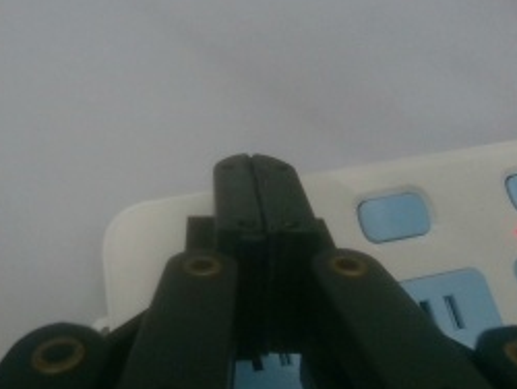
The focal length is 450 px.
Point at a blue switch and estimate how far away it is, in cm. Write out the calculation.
Pixel: (393, 216)
Edge pixels: (361, 222), (428, 210)
Size in pixels = √((428 - 361)² + (222 - 210)²) = 68 px
Real size ≈ 1.8 cm
Distance = focal length × real size / size in pixels = 450 × 1.8 / 68 = 11.9 cm
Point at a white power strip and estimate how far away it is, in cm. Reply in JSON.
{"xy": [497, 226], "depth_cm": 11.5}
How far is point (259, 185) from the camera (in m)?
0.09
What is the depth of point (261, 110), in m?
0.16
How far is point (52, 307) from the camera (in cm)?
13.3
